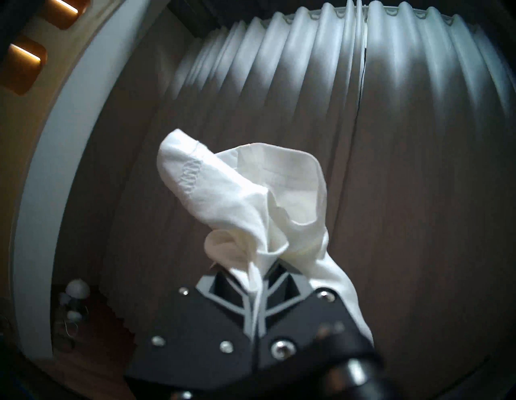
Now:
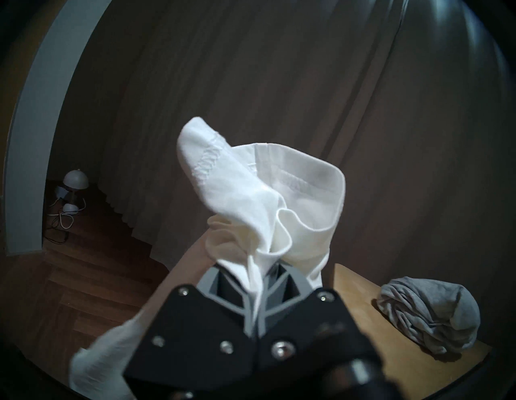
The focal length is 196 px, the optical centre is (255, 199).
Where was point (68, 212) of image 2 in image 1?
[72, 319]
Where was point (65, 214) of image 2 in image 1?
[69, 322]
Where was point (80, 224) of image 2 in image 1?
[84, 332]
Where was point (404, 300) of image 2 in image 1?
out of view
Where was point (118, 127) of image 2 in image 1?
[116, 232]
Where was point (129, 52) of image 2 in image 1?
[122, 161]
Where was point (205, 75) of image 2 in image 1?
hidden
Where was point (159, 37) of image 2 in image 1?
[149, 146]
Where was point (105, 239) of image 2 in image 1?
[109, 347]
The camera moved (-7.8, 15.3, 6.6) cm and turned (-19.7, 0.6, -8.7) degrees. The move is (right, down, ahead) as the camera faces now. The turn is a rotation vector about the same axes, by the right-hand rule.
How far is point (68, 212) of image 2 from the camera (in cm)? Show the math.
Same point in image 1: (72, 319)
Lens distortion: too large to triangulate
Estimated depth: about 115.7 cm
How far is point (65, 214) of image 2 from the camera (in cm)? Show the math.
Same point in image 1: (69, 322)
Lens distortion: too large to triangulate
Estimated depth: about 112.2 cm
